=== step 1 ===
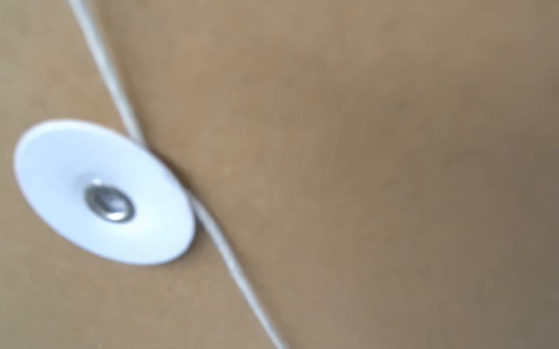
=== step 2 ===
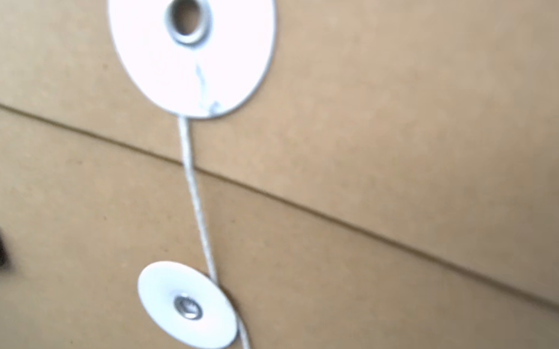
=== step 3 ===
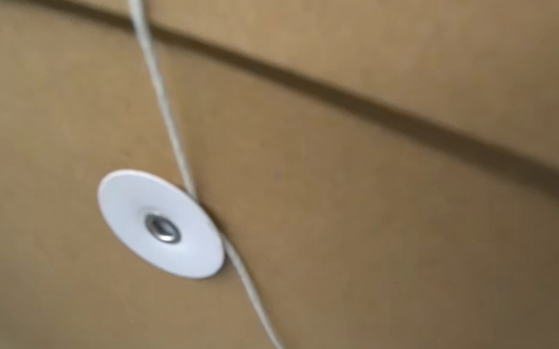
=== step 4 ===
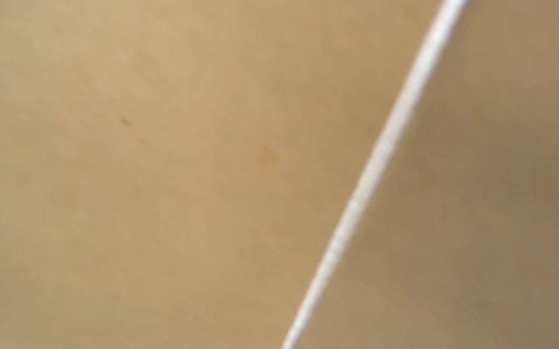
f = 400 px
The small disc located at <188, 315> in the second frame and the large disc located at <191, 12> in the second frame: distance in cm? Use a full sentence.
The Euclidean distance from the small disc located at <188, 315> in the second frame to the large disc located at <191, 12> in the second frame measures 6 centimetres.

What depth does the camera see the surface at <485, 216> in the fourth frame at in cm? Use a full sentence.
The surface at <485, 216> in the fourth frame is at a depth of 7 centimetres.

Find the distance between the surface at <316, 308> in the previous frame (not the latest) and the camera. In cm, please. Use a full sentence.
From where the picture was taken, the surface at <316, 308> in the previous frame (not the latest) is about 7 centimetres away.

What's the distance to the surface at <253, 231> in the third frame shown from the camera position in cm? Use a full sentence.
The surface at <253, 231> in the third frame shown has a depth from the camera of 7 centimetres.

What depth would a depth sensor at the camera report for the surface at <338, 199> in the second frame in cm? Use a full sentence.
Along the camera's viewing axis, the surface at <338, 199> in the second frame is 7 centimetres out.

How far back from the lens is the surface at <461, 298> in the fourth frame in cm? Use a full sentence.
Along the camera's viewing axis, the surface at <461, 298> in the fourth frame is 8 centimetres out.

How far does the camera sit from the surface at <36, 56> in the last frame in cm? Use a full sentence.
The distance from the camera to the surface at <36, 56> in the last frame is 6 centimetres.

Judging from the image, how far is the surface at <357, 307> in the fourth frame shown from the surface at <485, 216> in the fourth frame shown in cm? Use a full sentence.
Between the surface at <357, 307> in the fourth frame shown and the surface at <485, 216> in the fourth frame shown, the distance is 3 centimetres.

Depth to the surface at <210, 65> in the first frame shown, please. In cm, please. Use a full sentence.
The surface at <210, 65> in the first frame shown appears at a camera distance of 5 centimetres.

